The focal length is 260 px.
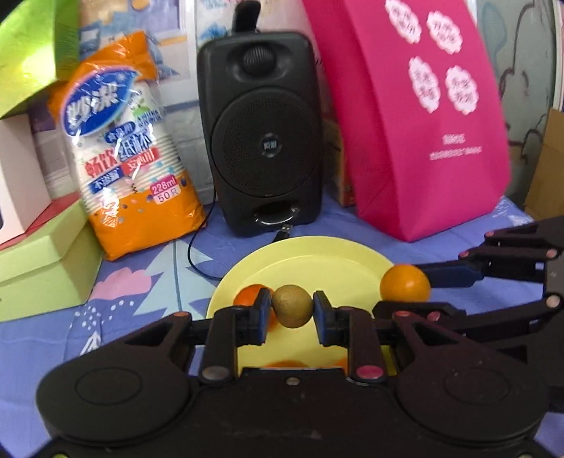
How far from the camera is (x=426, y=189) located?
27.5 cm

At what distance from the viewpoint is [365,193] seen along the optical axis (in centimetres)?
29.4

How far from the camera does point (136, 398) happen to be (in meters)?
0.045

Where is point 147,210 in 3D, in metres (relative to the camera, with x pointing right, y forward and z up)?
(-0.169, 0.277, 0.026)

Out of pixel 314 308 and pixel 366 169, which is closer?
pixel 314 308

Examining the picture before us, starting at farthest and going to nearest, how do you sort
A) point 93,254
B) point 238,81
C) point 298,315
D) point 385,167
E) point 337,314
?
1. point 93,254
2. point 385,167
3. point 238,81
4. point 298,315
5. point 337,314

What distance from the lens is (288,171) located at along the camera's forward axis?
281 millimetres

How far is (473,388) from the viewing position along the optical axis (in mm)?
44

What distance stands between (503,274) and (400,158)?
6.12 inches

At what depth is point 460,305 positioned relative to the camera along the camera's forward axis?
0.720 feet

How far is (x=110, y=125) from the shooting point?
22.8 centimetres

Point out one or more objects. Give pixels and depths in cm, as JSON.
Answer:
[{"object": "pink bag", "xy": [420, 116], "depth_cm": 25.4}, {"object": "yellow plate", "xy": [317, 261], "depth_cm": 27.5}, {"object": "blue patterned cloth", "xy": [141, 282], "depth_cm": 26.0}, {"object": "brown-green kiwi", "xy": [292, 305], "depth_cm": 13.6}, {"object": "black speaker", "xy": [261, 130], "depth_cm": 24.9}]

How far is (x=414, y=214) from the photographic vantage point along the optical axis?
0.883 ft

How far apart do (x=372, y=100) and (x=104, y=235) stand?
13.19 inches

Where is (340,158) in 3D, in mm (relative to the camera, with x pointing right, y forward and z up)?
(63, 323, 95)

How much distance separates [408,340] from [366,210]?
0.798 feet

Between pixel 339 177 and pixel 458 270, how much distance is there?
0.223 m

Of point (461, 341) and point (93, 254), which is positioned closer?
point (461, 341)
